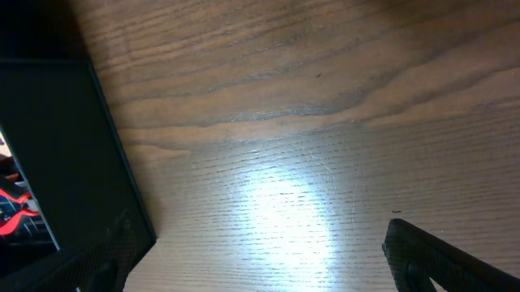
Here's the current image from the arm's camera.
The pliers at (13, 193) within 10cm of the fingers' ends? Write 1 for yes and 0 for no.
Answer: 0
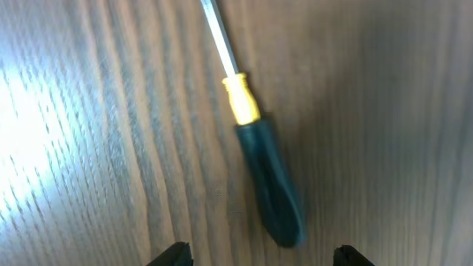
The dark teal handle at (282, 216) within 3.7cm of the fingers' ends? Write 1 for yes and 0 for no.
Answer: 0
